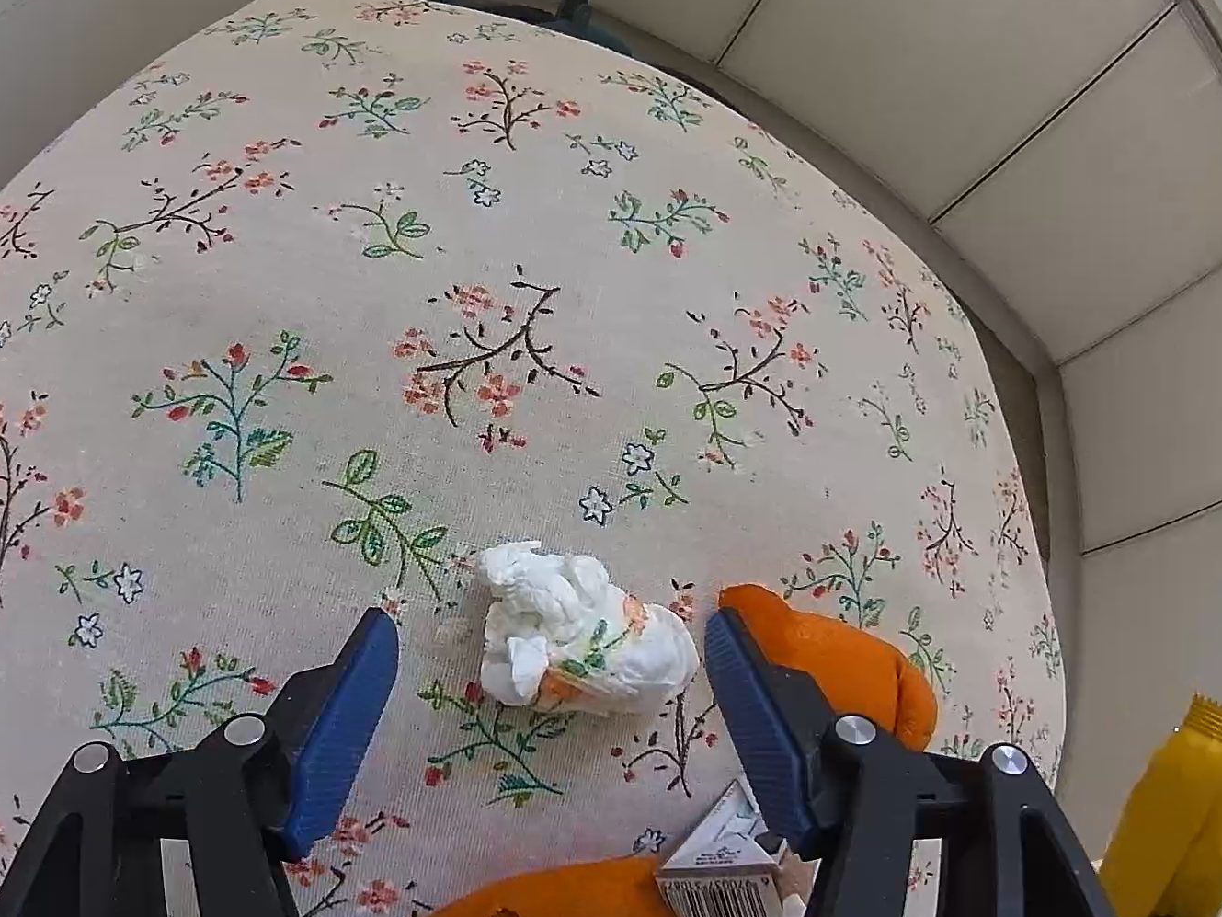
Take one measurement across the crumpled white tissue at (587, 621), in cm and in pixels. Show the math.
Actual size ≈ 3.5 cm
Opposite edges: (582, 711), (592, 558)
Apparent size = √((592 - 582)² + (711 - 558)²) = 153 px
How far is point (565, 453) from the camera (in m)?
0.154
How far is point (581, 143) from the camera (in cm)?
18.8
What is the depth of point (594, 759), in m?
0.136
